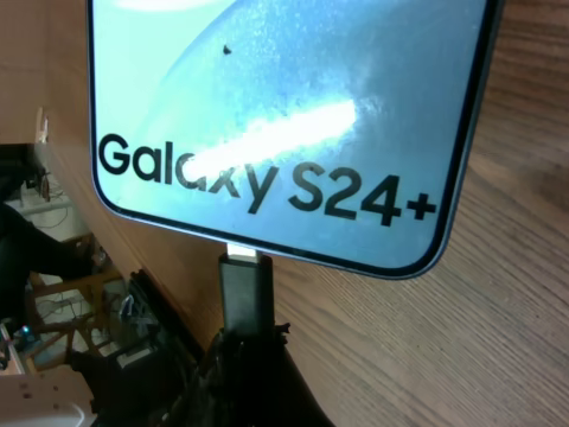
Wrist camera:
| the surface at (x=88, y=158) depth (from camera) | 62.8 cm |
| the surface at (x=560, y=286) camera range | 22.5 cm |
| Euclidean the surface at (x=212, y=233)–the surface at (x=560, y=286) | 22.7 cm |
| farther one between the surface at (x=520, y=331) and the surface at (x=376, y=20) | The surface at (x=520, y=331) |
